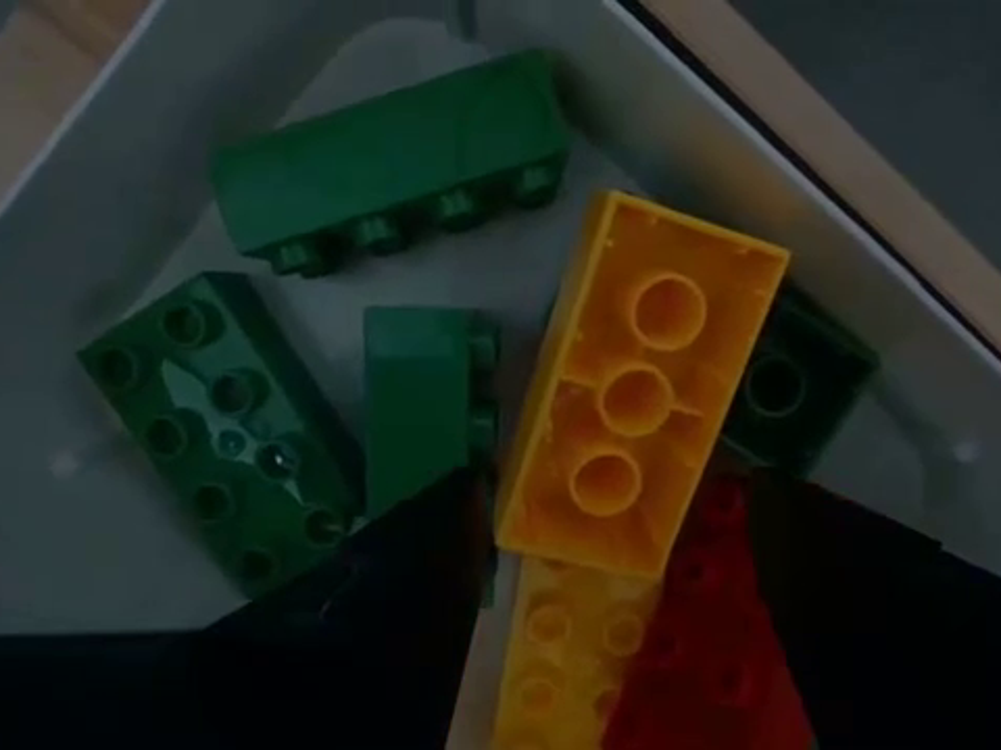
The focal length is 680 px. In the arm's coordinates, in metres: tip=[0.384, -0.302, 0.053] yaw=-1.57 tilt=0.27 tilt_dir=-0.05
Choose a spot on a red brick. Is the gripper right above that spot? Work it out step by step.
Red brick: at (720, 626)
Where the gripper would land: (619, 479)
Error right in the picture ≈ 0.021 m
Error up in the picture ≈ -0.032 m
Picture right, in the arm's axes = (cos(yaw), sin(yaw)) = (cos(-1.57), sin(-1.57)) = (0.001, -1.000)
Picture up, in the arm's axes = (-sin(yaw), cos(yaw)) = (1.000, 0.001)
Move = error right * picture right + error up * picture up = 0.021 * (0.001, -1.000) + (-0.032) * (1.000, 0.001) = (-0.032, -0.021) m
Target = tip + move = (0.384, -0.302) + (-0.032, -0.021) = (0.352, -0.323) m
Length of the move = sqrt((-0.032)^2 + (-0.021)^2) = 0.038 m
Lined up (within 0.02 m)? 0.038 >= 0.02, so no
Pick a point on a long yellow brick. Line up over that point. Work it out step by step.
Long yellow brick: at (641, 390)
Where the gripper would land: (619, 479)
Error right in the picture ≈ 0.003 m
Error up in the picture ≈ 0.016 m
Picture right, in the arm's axes = (cos(yaw), sin(yaw)) = (cos(-1.57), sin(-1.57)) = (0.001, -1.000)
Picture up, in the arm's axes = (-sin(yaw), cos(yaw)) = (1.000, 0.001)
Move = error right * picture right + error up * picture up = 0.003 * (0.001, -1.000) + 0.016 * (1.000, 0.001) = (0.016, -0.003) m
Target = tip + move = (0.384, -0.302) + (0.016, -0.003) = (0.400, -0.305) m
Length of the move = sqrt(0.016^2 + (-0.003)^2) = 0.016 m
Lined up before moving (within 0.02 m)? 0.016 < 0.02, so yes
